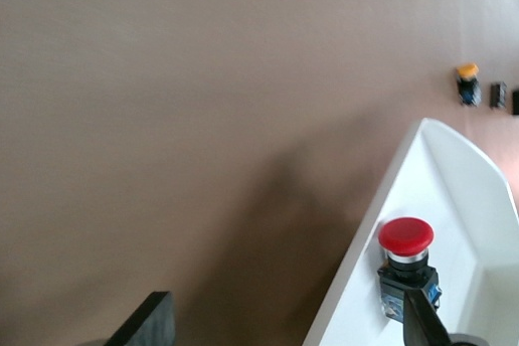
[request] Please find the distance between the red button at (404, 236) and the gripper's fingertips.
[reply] Approx. 150 mm
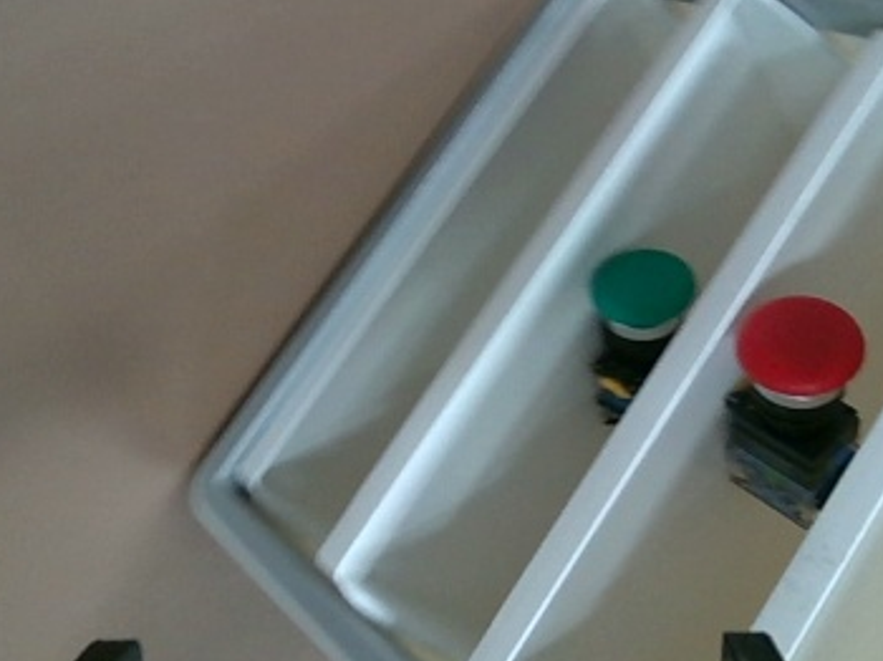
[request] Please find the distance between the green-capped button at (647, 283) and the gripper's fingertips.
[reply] Approx. 218 mm
